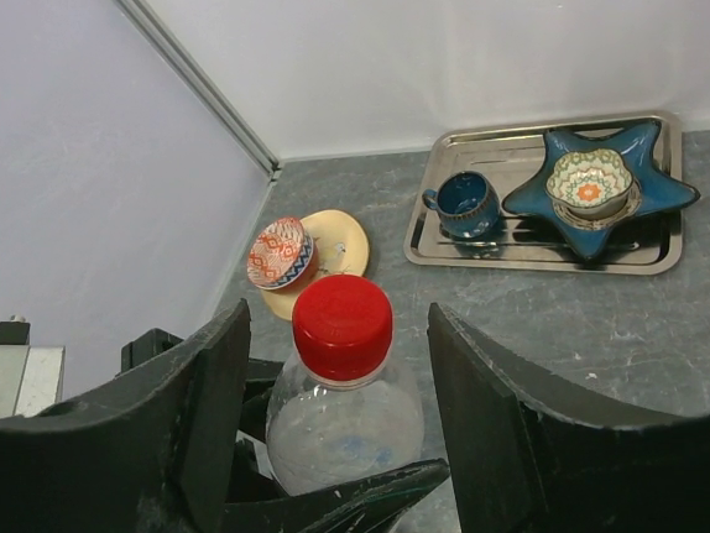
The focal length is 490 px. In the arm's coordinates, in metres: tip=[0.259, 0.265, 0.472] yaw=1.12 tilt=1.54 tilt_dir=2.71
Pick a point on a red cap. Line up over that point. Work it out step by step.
Red cap: pixel (343, 318)
Where the gripper would land: (342, 319)
Error right in the picture ≈ 0.000 m
Error up in the picture ≈ 0.001 m
Picture right, in the arm's axes = (cos(yaw), sin(yaw)) = (cos(1.12), sin(1.12)) = (0.436, 0.900)
Picture up, in the arm's axes = (-sin(yaw), cos(yaw)) = (-0.900, 0.436)
Move = error right × picture right + error up × picture up = 0.000 × (0.436, 0.900) + 0.001 × (-0.900, 0.436) = (-0.001, 0.000) m
Target = tip + move = (0.259, 0.265) + (-0.001, 0.000) = (0.258, 0.265) m
Length of the move = √((-0.001)² + 0.000²) = 0.001 m
Lined up to begin with (within 0.02 m)? 0.001 < 0.02, so yes
